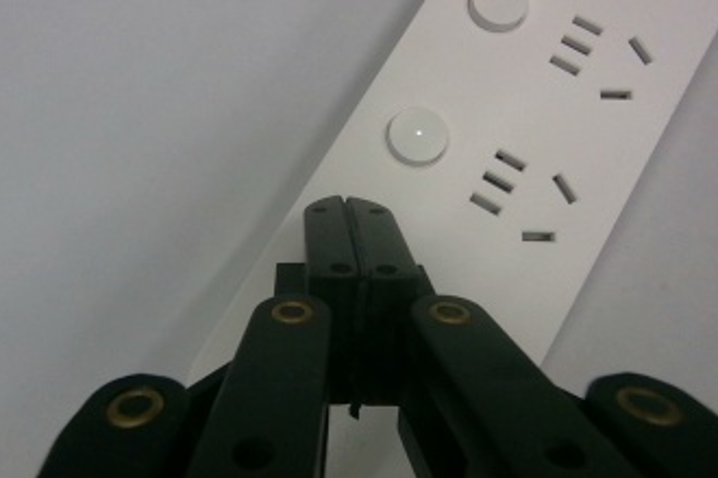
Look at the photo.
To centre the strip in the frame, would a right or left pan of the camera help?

Right.

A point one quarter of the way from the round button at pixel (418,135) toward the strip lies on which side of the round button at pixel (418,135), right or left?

Right.

